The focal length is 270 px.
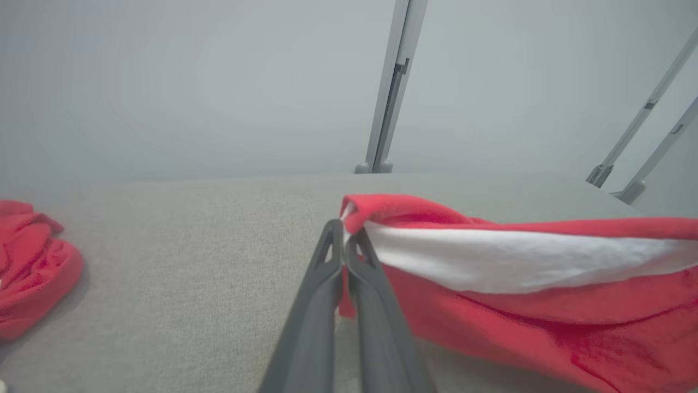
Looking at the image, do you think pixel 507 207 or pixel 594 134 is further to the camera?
pixel 594 134

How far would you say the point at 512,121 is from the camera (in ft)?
2.66

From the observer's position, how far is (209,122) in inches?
22.21

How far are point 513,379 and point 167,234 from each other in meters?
0.33

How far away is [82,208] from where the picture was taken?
28.9 cm

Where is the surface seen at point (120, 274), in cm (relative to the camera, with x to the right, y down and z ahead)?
(-19.6, 5.7, 22.3)

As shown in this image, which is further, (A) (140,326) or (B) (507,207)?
(B) (507,207)

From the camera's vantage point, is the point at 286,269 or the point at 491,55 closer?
the point at 286,269

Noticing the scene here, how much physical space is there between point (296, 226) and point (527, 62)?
2.585 feet

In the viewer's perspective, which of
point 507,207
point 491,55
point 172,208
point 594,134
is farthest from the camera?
point 594,134

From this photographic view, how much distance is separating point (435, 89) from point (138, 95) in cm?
65.9

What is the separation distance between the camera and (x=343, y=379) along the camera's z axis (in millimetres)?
182

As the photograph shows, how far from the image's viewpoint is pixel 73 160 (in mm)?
522

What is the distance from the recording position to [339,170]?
2.424 feet

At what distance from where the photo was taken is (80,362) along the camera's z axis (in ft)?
0.55

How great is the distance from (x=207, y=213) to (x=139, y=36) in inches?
15.46

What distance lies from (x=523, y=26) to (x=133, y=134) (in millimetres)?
924

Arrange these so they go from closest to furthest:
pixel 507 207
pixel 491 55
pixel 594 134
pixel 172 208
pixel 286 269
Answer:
pixel 286 269 < pixel 172 208 < pixel 507 207 < pixel 491 55 < pixel 594 134

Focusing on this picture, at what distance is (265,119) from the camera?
1.959ft

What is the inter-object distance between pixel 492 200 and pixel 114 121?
2.323 feet

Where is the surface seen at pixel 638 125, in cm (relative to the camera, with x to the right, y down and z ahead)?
(107.9, -31.1, 94.1)

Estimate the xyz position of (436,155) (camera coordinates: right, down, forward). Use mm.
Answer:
(265, -160, 815)

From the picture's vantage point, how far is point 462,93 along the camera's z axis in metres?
0.71
